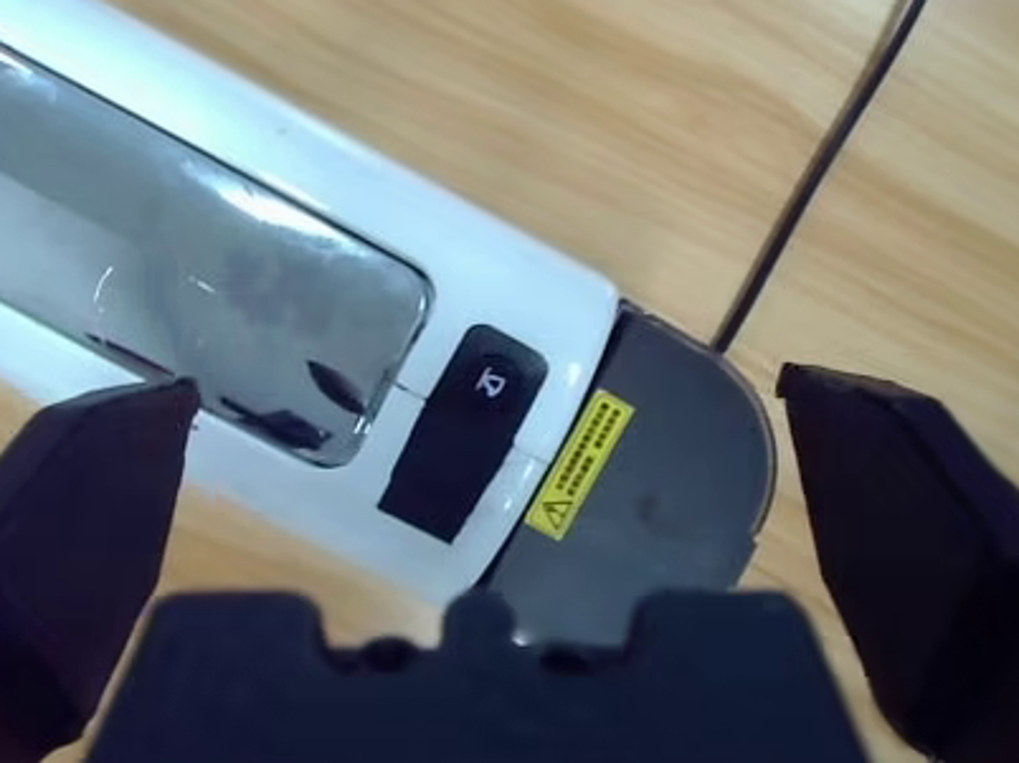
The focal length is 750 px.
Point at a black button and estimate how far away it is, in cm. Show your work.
Position in the image: (490, 381)
Endpoints: (418, 524), (511, 339)
Span in the image = √((511 - 418)² + (524 - 339)²) = 207 px
Physical span ≈ 4.6 cm
Depth = focal length · physical span / span in the image = 750 · 4.6 / 207 = 16.7 cm
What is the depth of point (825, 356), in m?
0.390
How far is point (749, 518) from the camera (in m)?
0.221
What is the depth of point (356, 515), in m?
0.172
